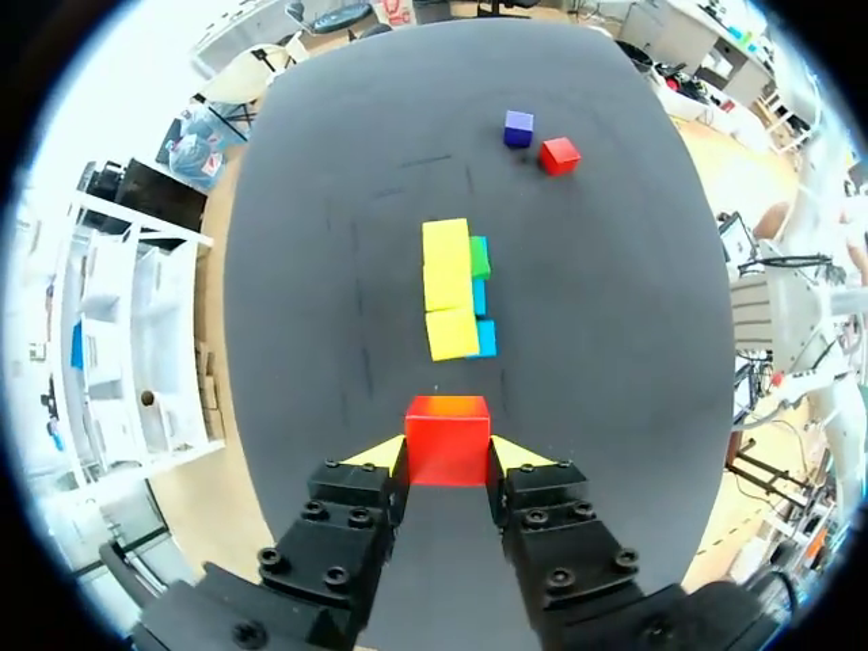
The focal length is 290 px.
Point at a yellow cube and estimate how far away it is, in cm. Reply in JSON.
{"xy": [453, 339], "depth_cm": 18.1}
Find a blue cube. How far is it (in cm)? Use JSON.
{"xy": [480, 305], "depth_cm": 24.0}
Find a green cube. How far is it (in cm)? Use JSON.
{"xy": [480, 270], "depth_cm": 21.0}
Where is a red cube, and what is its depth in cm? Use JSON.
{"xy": [559, 156], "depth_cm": 23.3}
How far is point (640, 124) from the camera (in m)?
0.252
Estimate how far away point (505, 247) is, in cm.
26.8
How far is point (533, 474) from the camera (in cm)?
7.3
